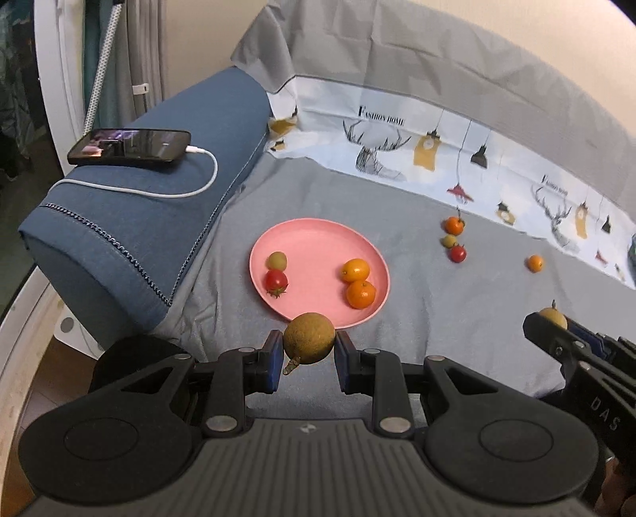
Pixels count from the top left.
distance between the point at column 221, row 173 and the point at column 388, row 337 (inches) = 13.5
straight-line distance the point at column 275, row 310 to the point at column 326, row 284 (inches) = 3.7
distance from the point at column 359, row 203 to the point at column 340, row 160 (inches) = 5.8
